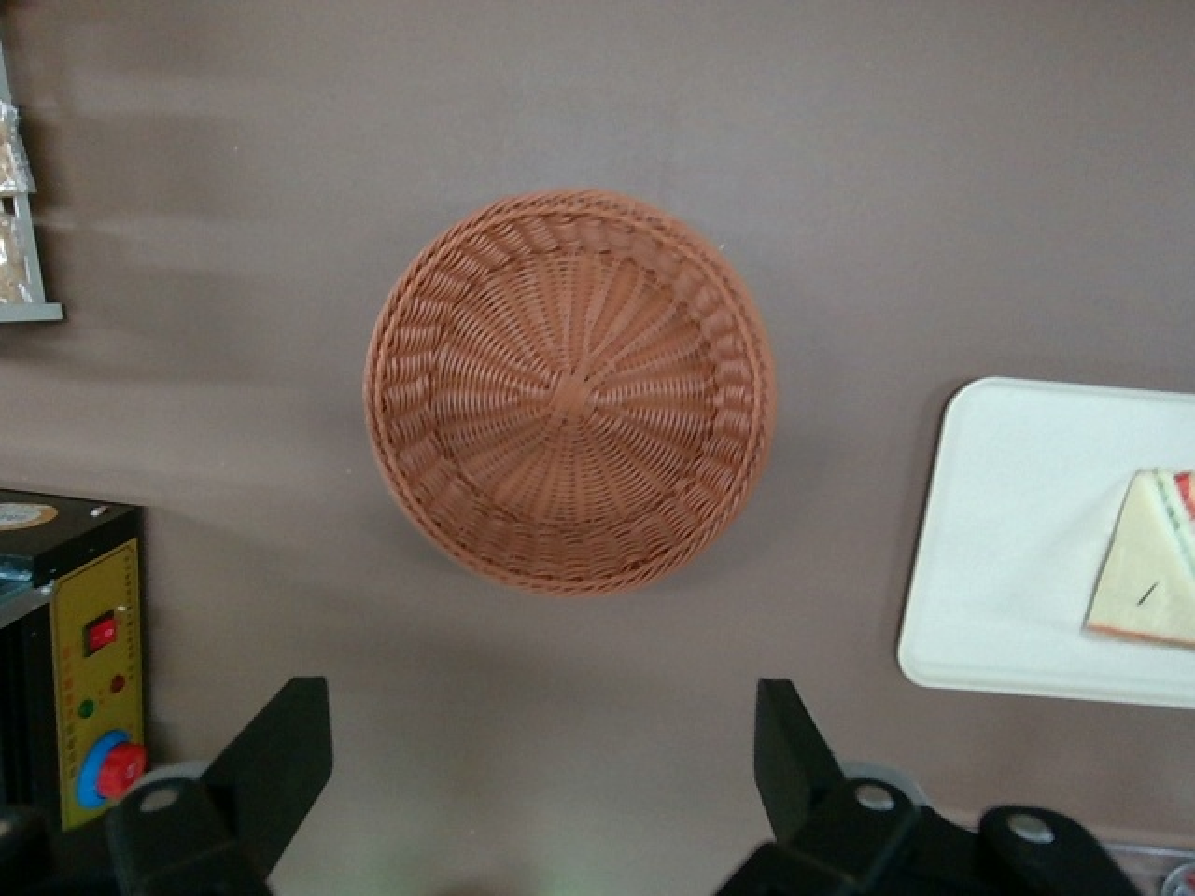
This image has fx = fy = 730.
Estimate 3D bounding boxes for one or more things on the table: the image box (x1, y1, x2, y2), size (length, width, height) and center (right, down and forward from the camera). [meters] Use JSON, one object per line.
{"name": "brown wicker basket", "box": [364, 190, 775, 595], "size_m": [0.281, 0.281, 0.060], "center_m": [-0.020, -0.036, 0.541]}

